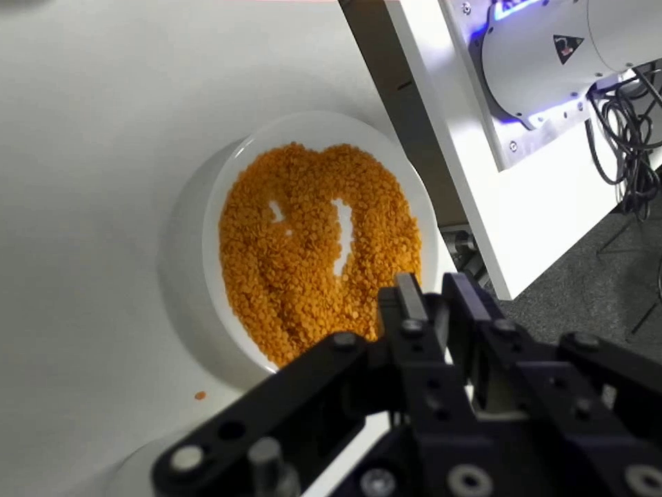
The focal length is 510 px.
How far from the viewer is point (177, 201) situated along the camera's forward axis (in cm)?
29.5

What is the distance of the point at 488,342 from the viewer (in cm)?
12.3

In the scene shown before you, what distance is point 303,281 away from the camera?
1.021ft

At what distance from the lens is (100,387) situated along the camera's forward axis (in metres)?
0.265

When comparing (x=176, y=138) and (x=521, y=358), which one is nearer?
(x=521, y=358)

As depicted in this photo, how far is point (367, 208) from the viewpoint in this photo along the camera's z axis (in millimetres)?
349

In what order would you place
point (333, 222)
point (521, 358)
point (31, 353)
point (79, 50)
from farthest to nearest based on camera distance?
point (333, 222) → point (79, 50) → point (31, 353) → point (521, 358)

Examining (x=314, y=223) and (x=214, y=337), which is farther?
(x=314, y=223)

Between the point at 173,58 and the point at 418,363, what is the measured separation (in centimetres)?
26.6

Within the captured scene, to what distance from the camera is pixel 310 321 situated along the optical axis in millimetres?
308

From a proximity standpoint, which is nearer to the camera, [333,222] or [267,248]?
[267,248]

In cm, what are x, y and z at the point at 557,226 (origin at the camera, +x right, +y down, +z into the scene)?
(35.9, -3.4, 77.8)

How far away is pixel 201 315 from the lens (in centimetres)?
28.6

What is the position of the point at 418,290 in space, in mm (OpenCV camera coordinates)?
(27, 13, 153)

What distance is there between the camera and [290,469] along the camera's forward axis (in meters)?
0.091

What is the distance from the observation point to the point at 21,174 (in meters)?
0.257

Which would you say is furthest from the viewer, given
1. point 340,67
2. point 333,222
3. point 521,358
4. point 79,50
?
point 340,67

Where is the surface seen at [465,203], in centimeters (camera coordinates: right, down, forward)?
(18.9, -6.2, 69.2)

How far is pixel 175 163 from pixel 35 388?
0.139 m

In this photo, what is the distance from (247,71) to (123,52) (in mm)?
75

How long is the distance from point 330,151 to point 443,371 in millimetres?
252

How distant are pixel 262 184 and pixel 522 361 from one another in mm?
225

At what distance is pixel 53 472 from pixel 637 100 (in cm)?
103.8
